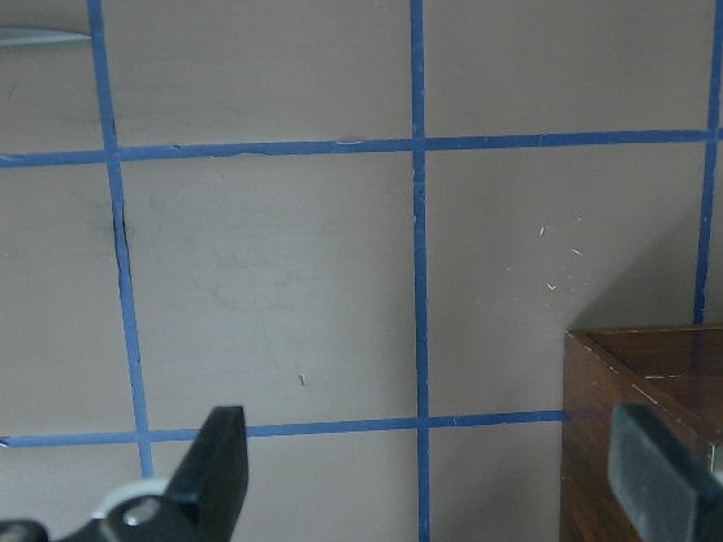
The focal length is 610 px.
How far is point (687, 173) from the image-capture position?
485 mm

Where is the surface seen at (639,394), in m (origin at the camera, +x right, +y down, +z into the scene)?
(0.174, 0.077, 0.375)

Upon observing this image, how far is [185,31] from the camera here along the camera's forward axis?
46.0 cm

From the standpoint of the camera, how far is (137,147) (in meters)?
0.476

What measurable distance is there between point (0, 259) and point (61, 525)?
237 mm

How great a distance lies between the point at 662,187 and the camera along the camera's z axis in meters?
0.487

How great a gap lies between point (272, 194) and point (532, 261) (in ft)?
0.718

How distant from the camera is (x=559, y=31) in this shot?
462 mm

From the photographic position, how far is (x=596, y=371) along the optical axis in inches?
17.45

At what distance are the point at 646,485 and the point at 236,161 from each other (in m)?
0.414

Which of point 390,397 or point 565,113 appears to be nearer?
point 565,113

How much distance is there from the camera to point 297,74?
0.467 metres

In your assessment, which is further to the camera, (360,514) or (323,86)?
(360,514)

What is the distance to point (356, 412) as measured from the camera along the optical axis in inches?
20.56

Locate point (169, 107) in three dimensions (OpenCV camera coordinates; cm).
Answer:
(-14.7, -12.6, 47.0)

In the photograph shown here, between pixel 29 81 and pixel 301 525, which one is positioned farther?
pixel 301 525

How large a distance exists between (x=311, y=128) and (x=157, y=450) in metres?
0.301

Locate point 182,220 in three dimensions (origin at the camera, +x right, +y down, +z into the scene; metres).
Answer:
(-0.142, -0.040, 0.488)

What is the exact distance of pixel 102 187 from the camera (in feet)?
1.581

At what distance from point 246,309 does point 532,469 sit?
0.287 metres

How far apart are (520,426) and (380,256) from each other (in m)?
0.195
